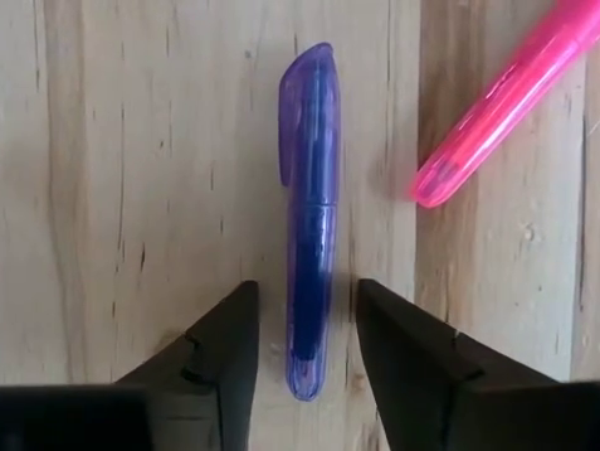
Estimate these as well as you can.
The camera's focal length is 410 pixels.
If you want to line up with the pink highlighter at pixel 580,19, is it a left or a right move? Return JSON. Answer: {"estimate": "right"}
